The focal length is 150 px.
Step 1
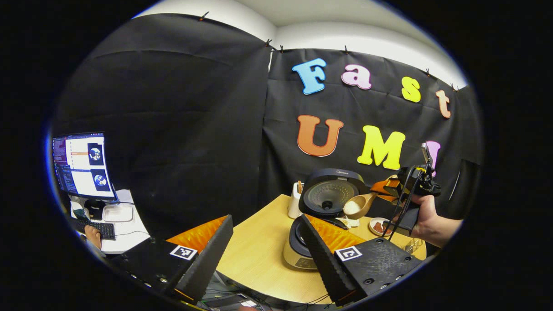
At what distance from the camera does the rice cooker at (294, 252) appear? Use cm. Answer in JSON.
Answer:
{"value_cm": 33.5}
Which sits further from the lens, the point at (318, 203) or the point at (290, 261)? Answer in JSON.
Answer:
{"value": "point at (318, 203)"}
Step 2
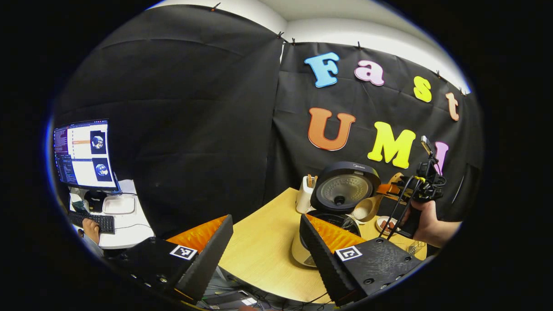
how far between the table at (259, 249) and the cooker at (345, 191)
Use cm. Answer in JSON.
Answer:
{"value_cm": 37.8}
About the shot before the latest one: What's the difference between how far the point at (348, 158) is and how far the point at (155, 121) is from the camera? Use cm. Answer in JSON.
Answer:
{"value_cm": 38.6}
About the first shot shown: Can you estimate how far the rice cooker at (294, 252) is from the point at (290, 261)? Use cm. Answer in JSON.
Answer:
{"value_cm": 6.6}
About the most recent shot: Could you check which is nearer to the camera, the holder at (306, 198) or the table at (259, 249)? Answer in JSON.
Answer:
{"value": "table"}
